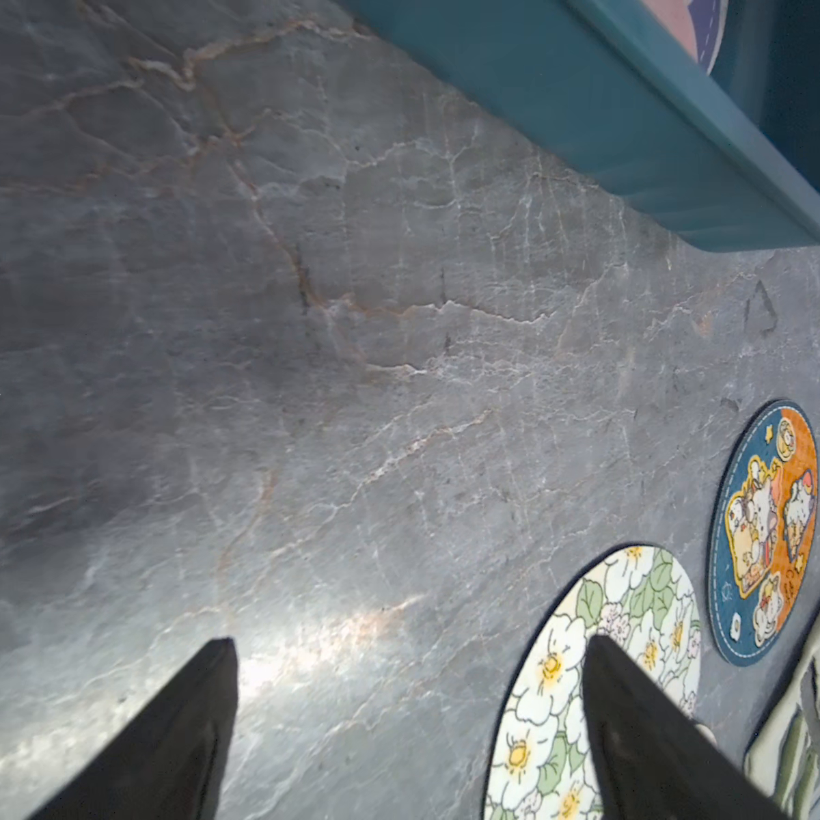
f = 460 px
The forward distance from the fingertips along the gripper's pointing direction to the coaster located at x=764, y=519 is 18.9 centimetres.
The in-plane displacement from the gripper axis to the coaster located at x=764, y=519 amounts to 25.6 centimetres right and 12.3 centimetres down.
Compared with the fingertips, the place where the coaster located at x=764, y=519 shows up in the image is higher.
